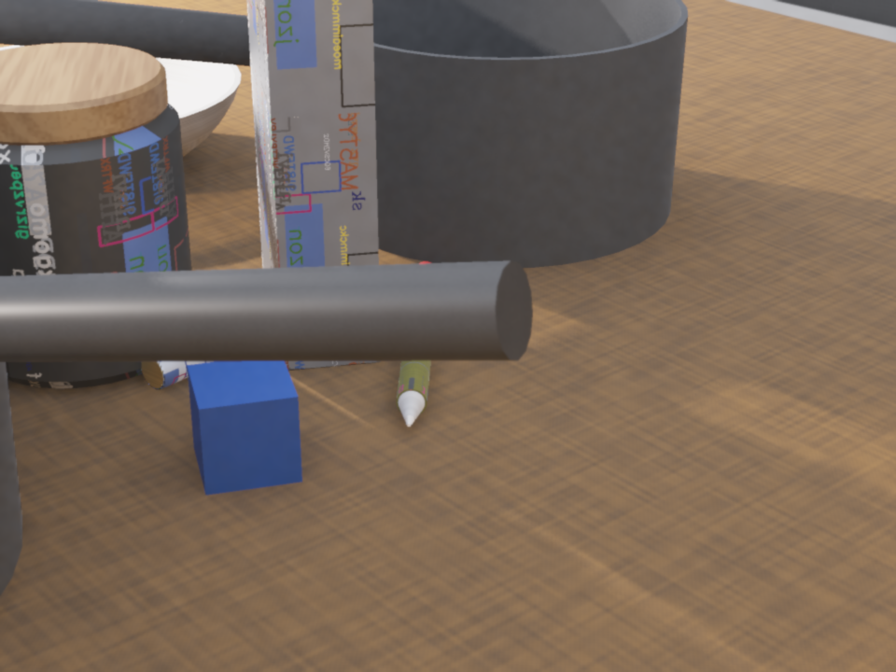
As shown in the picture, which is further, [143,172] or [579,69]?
[579,69]

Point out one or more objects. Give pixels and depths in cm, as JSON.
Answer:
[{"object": "pot", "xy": [472, 120], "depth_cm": 67.5}]

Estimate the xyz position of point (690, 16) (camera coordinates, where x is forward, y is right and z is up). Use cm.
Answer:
(108.8, 16.4, 21.7)

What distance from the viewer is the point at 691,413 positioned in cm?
58.7

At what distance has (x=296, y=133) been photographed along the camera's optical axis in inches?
22.71

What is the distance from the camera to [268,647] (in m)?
0.462

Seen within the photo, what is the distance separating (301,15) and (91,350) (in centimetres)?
21.0

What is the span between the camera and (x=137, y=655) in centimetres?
45.9

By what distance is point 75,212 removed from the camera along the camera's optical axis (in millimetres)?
570

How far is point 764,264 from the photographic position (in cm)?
70.9

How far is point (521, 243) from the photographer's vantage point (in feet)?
2.299

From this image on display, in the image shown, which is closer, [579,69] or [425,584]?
[425,584]

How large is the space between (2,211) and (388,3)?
0.948ft

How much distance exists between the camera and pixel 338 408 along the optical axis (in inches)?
23.28

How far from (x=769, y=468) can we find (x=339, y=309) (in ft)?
0.802

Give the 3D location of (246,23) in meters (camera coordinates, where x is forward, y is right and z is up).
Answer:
(0.696, -0.087, 0.135)

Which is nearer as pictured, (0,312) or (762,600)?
(0,312)

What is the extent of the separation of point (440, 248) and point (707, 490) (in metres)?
0.211
